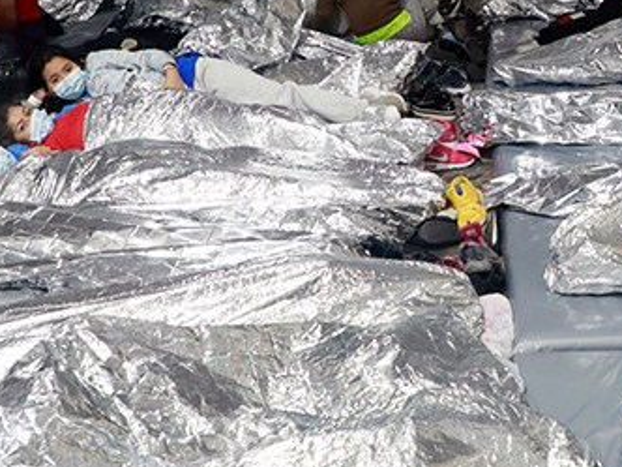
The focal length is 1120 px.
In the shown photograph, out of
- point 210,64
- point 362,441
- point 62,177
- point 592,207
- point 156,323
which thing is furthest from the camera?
point 210,64

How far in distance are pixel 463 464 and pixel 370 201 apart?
3.96 feet

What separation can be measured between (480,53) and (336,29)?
57 cm

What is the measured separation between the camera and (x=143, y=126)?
3086mm

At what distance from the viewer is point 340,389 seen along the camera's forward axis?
186cm

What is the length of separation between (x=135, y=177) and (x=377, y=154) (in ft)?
2.05

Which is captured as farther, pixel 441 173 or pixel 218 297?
pixel 441 173

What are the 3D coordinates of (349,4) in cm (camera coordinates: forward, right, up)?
(419, 14, 86)

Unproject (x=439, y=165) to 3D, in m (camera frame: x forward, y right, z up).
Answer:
(3.18, 0.37, 0.19)

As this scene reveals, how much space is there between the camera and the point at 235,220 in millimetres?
2644

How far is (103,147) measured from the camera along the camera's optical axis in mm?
2927

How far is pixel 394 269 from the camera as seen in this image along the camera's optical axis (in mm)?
2241

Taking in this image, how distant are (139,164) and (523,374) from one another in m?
1.20

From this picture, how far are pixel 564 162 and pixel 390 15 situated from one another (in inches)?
56.6

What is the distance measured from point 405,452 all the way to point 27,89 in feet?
9.34

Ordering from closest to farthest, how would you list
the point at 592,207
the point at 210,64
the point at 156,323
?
the point at 156,323
the point at 592,207
the point at 210,64

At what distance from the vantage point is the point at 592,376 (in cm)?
199

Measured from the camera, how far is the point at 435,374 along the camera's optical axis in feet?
6.00

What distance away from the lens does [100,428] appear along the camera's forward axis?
172cm

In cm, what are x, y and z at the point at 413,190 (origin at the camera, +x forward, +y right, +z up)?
(269, 25, 10)

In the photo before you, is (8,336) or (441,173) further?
(441,173)

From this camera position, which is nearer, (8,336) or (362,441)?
(362,441)

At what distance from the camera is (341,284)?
7.23 feet
